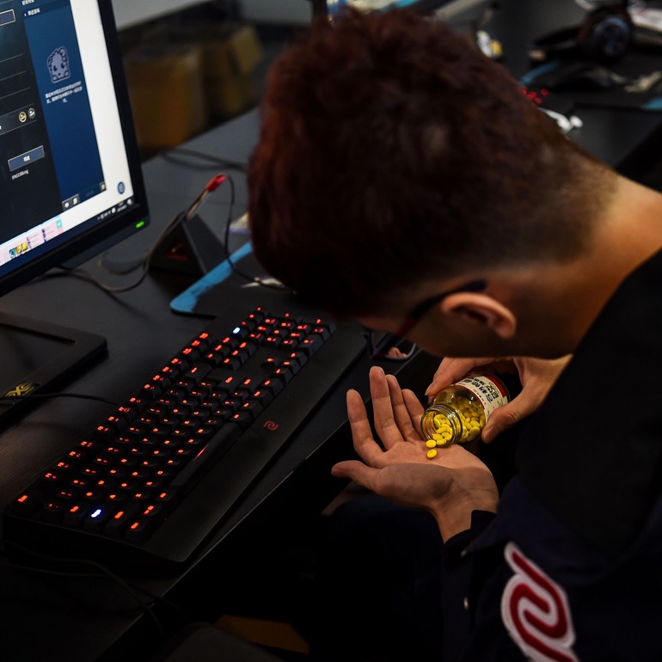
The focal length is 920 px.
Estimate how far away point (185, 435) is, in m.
0.896
